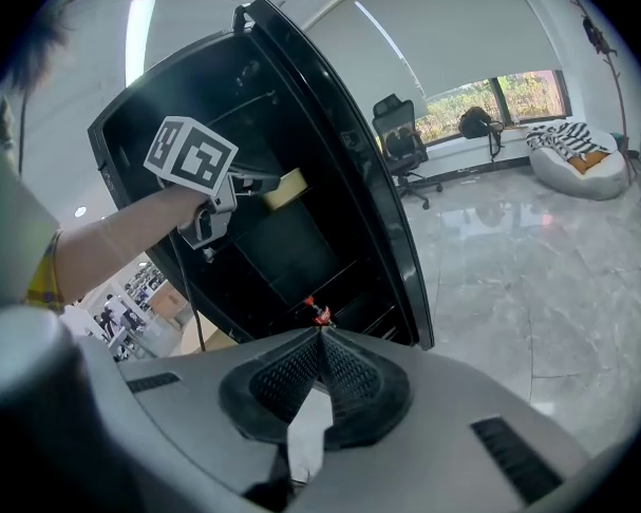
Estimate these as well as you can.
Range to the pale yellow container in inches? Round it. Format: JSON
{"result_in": 12}
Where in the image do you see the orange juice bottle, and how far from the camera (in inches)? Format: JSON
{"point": null, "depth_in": null}
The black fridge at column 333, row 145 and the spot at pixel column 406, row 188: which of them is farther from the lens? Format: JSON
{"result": "spot at pixel column 406, row 188"}
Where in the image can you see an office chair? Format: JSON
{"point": [400, 145]}
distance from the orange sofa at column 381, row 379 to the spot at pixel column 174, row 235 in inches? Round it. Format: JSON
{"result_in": null}
